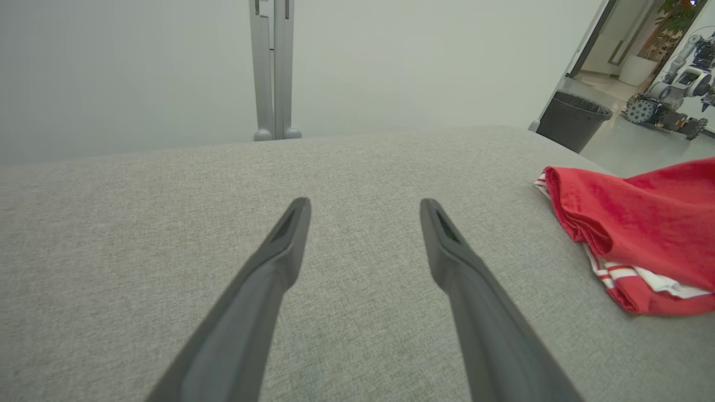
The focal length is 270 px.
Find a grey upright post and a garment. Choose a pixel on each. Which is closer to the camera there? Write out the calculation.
Grey upright post: pixel (280, 72), depth ≈ 56.6 cm
Garment: pixel (642, 223), depth ≈ 27.5 cm
Comparison: 27.5 < 56.6
Answer: garment
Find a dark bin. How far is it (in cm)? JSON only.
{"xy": [572, 120], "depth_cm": 106.8}
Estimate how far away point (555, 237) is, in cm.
26.8
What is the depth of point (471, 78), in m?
0.782
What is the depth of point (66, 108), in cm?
44.6
